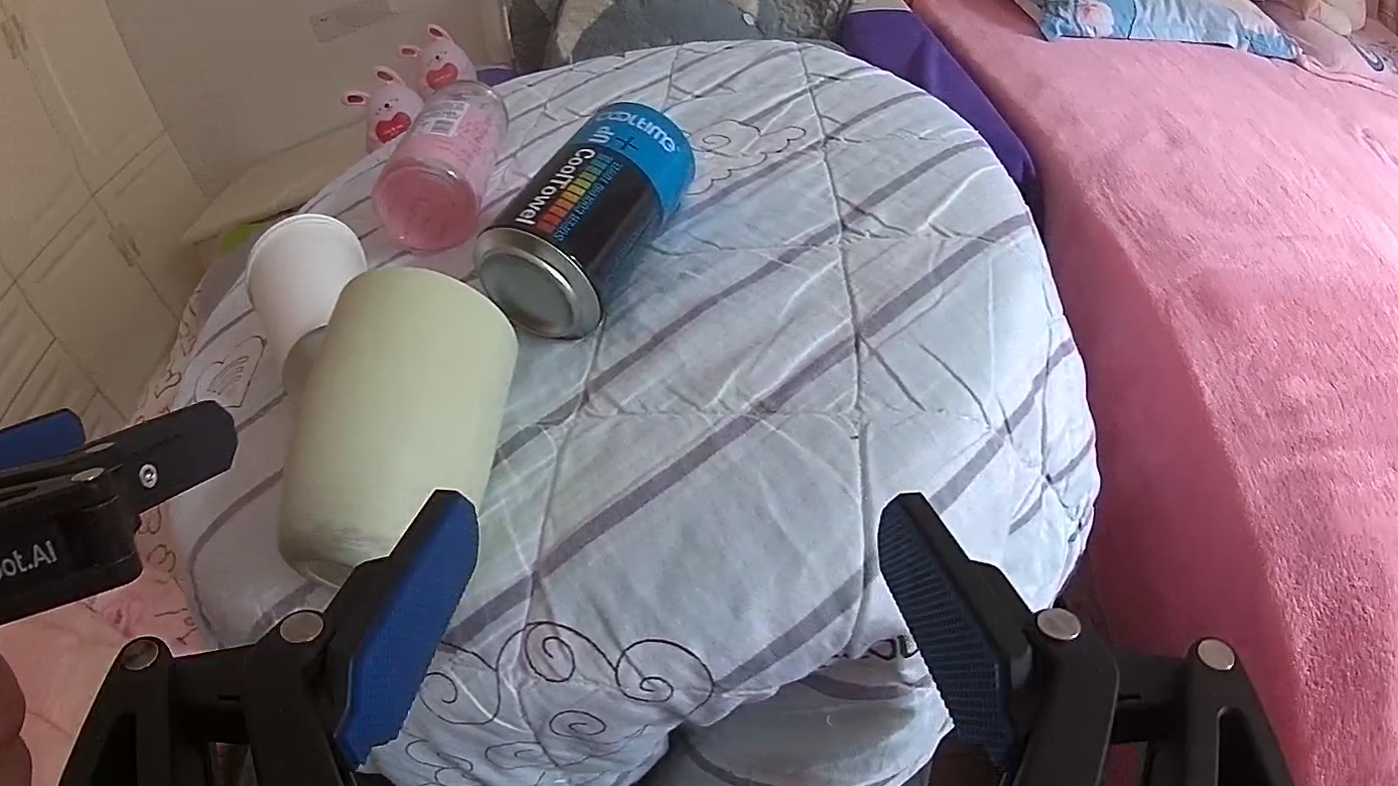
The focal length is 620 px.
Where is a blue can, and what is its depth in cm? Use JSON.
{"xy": [560, 247], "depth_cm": 23.9}
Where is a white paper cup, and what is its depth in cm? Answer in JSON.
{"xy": [308, 256], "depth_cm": 27.6}
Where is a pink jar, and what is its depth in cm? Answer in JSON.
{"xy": [431, 183], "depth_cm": 33.5}
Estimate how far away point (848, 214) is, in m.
0.291
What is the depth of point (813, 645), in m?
0.170
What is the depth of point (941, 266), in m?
0.251
